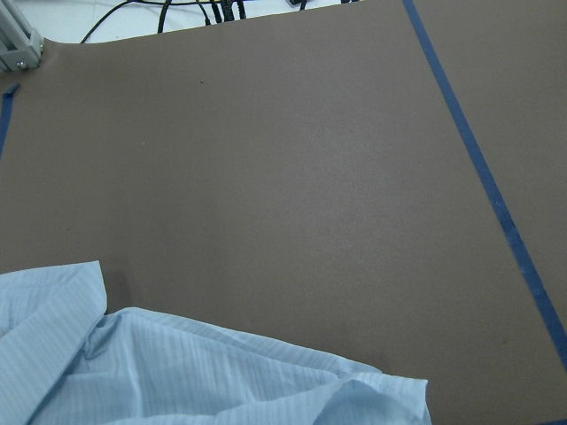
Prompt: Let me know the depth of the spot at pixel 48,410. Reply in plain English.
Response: In camera coordinates, the spot at pixel 48,410 has a depth of 255 millimetres.

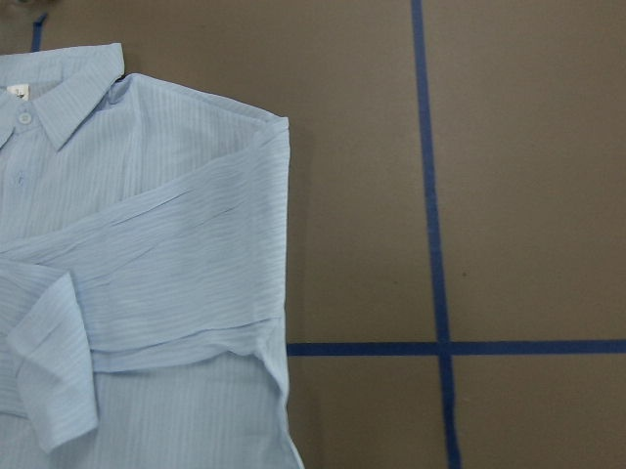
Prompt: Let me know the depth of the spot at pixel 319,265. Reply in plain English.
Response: In camera coordinates, the spot at pixel 319,265 has a depth of 378 millimetres.

